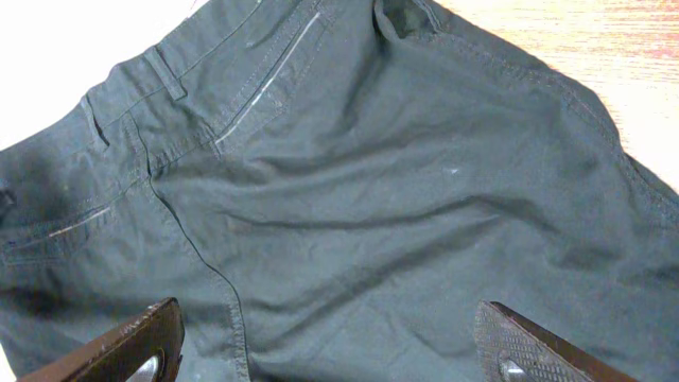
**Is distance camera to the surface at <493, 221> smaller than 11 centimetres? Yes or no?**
no

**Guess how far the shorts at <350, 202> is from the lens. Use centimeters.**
25.6

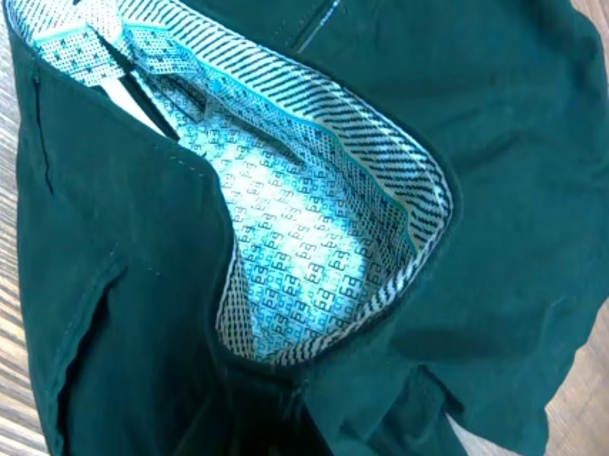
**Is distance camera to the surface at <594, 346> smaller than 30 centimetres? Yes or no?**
no

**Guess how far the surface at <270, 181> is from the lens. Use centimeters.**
21.4

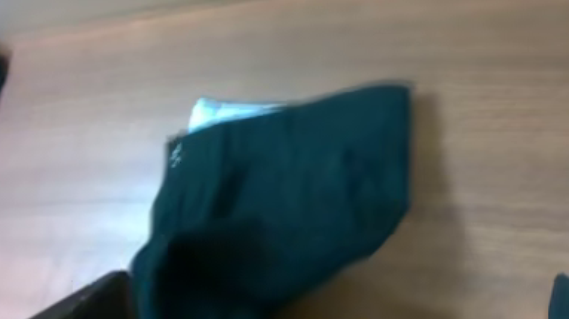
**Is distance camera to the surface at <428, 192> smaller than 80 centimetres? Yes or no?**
yes

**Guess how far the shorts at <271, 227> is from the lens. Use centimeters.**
39.5

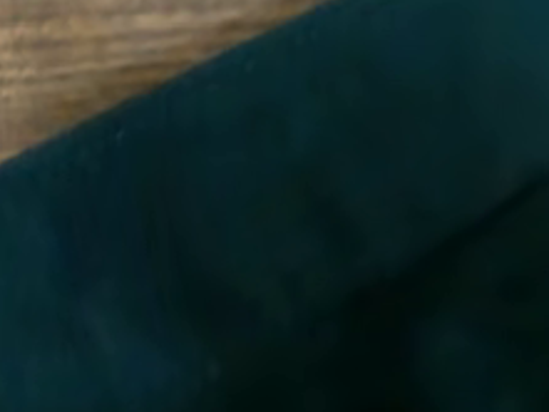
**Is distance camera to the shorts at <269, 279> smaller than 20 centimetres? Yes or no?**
yes

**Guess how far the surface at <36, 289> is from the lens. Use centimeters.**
10.1

